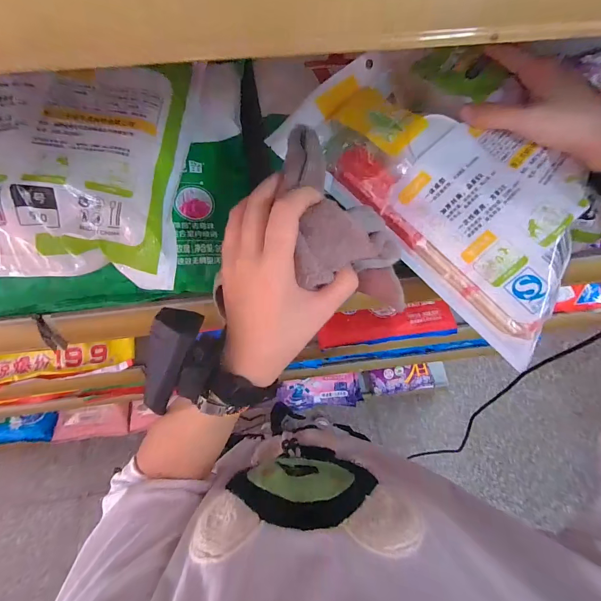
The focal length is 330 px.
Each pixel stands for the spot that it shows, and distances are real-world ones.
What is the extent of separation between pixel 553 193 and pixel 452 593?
0.285 m

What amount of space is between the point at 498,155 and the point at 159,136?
0.906 feet

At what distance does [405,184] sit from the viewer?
271mm

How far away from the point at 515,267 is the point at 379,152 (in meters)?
0.142

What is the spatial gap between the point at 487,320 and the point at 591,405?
1.734m

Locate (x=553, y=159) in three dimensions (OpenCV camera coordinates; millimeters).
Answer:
(210, -117, 276)

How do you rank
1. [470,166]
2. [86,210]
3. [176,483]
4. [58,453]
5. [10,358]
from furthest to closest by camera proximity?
[58,453] > [10,358] > [176,483] > [470,166] > [86,210]

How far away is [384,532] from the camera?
0.243m

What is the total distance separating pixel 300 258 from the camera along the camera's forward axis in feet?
0.674

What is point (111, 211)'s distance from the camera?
24.0cm

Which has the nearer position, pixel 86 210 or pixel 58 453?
pixel 86 210

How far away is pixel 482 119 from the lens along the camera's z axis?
0.930 feet

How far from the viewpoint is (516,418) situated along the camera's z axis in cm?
146.3

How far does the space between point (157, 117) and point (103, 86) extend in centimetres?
4.9

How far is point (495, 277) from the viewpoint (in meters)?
0.266

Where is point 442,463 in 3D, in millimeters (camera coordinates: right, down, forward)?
(590, 679, 1398)

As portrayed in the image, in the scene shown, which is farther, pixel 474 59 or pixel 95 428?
pixel 95 428

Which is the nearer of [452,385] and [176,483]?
[176,483]

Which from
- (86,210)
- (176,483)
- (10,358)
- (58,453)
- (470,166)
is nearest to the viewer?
(86,210)

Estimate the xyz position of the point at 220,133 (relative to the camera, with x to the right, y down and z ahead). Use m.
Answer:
(-0.082, -0.173, 0.339)

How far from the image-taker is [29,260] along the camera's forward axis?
0.825 ft

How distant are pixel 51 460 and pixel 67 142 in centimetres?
145.5

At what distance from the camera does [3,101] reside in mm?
246
